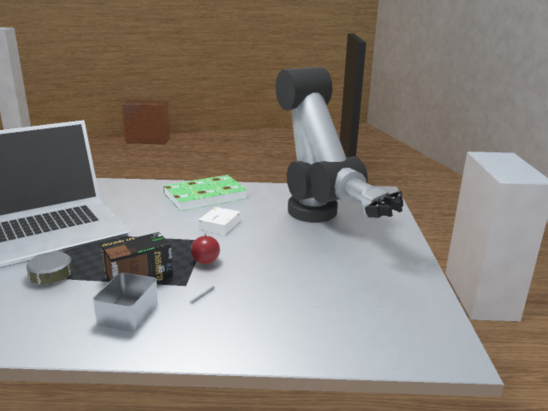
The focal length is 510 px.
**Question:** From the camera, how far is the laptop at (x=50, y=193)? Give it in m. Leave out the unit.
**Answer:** 1.34

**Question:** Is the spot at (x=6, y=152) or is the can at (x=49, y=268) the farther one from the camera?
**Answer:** spot at (x=6, y=152)

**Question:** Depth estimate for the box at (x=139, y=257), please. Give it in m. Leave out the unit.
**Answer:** 1.01

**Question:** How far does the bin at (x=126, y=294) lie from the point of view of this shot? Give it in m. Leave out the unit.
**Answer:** 1.01

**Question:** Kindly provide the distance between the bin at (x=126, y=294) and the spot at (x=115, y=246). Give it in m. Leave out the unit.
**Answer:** 0.10

